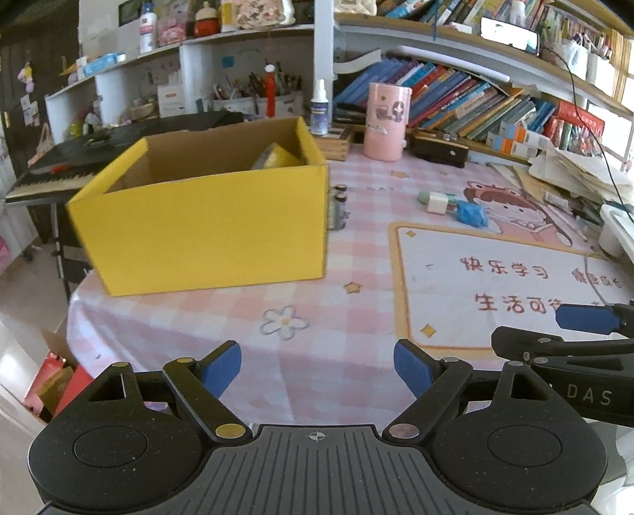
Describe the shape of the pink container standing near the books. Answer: It is an upright cylinder.
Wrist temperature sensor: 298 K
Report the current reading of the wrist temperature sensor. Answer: The wrist temperature sensor reads 298 K.
Please report the distance between the lens and the spot at (119,201). (in inches) Number only. Answer: 7.8
Depth to the spot at (465,393), please. (in inches) Number only. Answer: 3.2
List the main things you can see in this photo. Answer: Yellow box, pink cup, books, keyboard instrument, shelves, checked tablecloth, small bottle, black gripper
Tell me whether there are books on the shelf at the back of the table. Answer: Yes, a row of books stands on the shelf there.
What's the z-distance of the yellow cardboard box seen at (206,226) from the camera, in inches? Number only. Answer: 9.1
